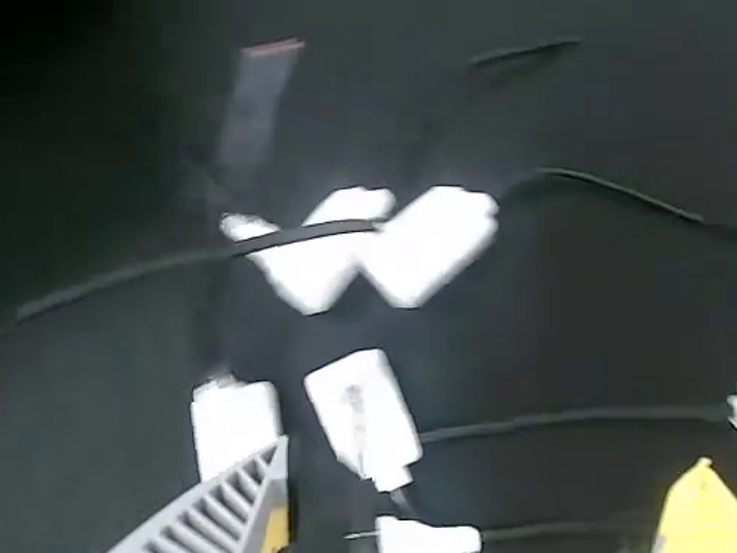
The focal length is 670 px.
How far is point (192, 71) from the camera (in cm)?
30.9
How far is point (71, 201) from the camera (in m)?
0.303
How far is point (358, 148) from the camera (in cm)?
30.0
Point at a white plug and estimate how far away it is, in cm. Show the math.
Position in the image: (412, 546)
Opposite edges: (380, 549), (480, 549)
Span in pixels = 480 - 380 = 100 px
True span ~ 4.0 cm
Depth = focal length * true span / span in pixels = 670 * 4.0 / 100 = 26.8 cm
